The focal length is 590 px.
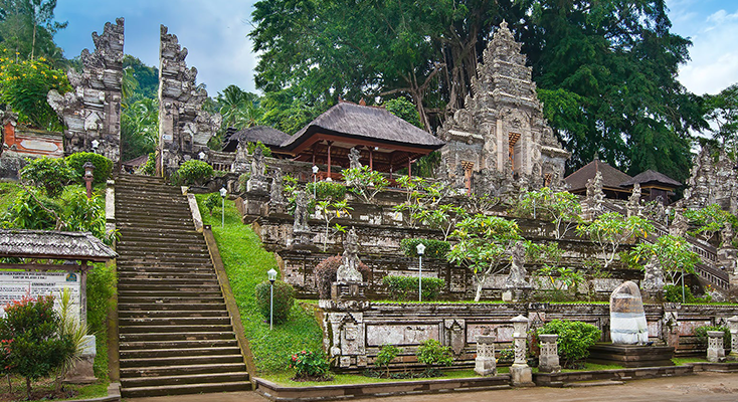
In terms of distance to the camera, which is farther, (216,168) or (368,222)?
(216,168)

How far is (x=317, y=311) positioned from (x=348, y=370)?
1.84 metres

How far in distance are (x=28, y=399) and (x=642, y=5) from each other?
45.6m

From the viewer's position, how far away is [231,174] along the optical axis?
22875mm

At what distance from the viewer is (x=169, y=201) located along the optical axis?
1969 cm

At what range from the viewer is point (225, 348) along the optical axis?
39.1 feet

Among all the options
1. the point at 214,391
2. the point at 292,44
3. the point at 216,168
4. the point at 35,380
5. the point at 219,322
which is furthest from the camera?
the point at 292,44

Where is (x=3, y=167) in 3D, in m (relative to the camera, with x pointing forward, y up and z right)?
(21.38, 1.22, -13.28)

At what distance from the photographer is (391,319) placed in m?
12.0

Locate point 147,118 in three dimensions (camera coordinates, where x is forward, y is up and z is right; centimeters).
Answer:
(4819, 679, -1816)

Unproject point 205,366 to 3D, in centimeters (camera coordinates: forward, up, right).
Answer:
(1126, -317, -313)

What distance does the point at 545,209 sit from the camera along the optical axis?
79.3 feet

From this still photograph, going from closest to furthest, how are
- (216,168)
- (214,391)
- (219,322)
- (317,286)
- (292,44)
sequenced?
(214,391) → (219,322) → (317,286) → (216,168) → (292,44)

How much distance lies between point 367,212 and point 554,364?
9.32 m

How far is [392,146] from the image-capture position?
27328 mm

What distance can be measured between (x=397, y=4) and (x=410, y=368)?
32542mm

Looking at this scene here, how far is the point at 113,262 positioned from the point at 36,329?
209 inches

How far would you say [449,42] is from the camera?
1654 inches

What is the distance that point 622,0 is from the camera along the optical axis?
41688 millimetres

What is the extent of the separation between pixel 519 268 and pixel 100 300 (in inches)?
369

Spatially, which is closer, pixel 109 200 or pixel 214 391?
pixel 214 391

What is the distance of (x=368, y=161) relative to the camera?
101 ft

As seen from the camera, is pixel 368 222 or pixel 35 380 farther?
pixel 368 222
